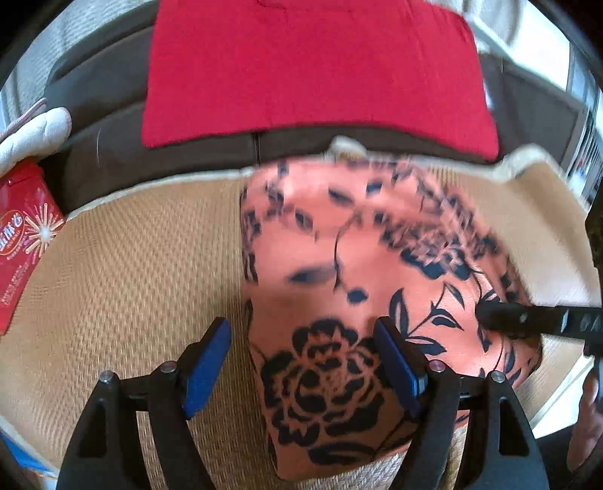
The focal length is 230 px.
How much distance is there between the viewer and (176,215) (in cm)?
28.0

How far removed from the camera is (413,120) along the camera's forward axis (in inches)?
15.84

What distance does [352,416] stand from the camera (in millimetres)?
96

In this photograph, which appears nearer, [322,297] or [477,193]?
[322,297]

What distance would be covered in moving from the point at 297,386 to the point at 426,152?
21.04 inches

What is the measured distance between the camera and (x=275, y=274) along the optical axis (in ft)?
0.544

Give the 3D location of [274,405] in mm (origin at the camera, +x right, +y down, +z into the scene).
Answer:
(-15, 84, 114)

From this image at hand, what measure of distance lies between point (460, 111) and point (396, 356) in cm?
64.6

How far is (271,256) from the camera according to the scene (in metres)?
0.176

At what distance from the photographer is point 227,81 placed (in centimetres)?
32.9

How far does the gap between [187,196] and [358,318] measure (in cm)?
29.9

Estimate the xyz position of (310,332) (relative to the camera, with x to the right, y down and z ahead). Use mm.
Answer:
(6, 44, 133)

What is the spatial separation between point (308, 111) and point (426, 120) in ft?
0.909

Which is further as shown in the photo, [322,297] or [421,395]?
[322,297]

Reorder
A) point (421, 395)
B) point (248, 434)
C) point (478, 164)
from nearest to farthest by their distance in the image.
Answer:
1. point (421, 395)
2. point (248, 434)
3. point (478, 164)

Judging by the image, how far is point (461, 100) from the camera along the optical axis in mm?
389

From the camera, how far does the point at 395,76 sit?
0.359 metres
